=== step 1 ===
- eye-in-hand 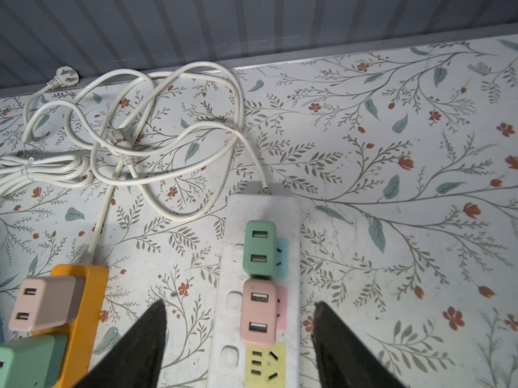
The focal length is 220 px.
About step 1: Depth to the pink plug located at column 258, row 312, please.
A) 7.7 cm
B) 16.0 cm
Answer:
B) 16.0 cm
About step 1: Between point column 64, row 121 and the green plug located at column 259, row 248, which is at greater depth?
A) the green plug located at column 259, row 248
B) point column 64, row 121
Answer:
B) point column 64, row 121
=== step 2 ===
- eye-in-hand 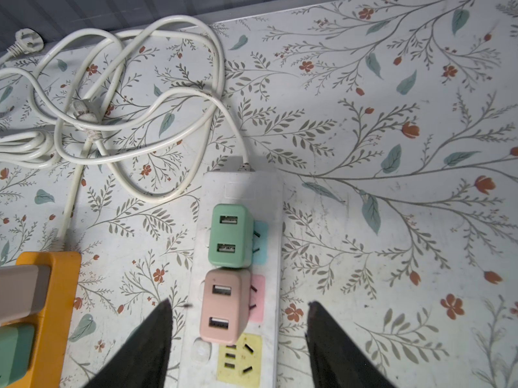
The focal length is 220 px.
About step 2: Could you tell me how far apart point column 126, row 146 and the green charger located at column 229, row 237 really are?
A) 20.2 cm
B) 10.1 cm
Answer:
A) 20.2 cm
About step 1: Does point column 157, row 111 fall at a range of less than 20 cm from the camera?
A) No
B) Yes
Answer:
A) No
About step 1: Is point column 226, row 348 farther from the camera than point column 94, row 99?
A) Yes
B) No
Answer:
B) No
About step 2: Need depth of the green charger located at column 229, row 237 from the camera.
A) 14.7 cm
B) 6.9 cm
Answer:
A) 14.7 cm
